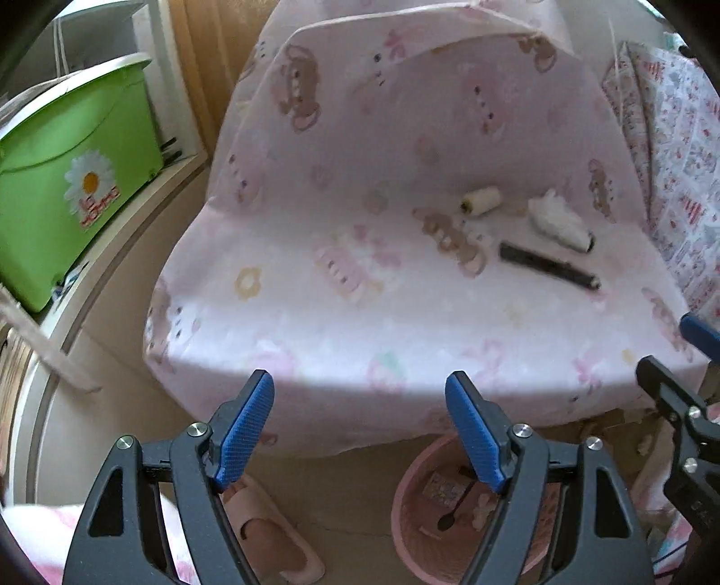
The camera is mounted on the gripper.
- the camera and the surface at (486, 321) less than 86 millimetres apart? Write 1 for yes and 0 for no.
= 0
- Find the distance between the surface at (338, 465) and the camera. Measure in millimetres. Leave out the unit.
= 476
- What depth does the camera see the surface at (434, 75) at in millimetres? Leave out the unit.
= 182
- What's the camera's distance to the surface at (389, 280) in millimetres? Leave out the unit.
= 202
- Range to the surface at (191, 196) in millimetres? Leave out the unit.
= 456
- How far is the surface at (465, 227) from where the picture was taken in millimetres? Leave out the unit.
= 237
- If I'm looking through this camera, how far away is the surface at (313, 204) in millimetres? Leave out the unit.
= 264
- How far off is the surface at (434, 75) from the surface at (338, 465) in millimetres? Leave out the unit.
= 616
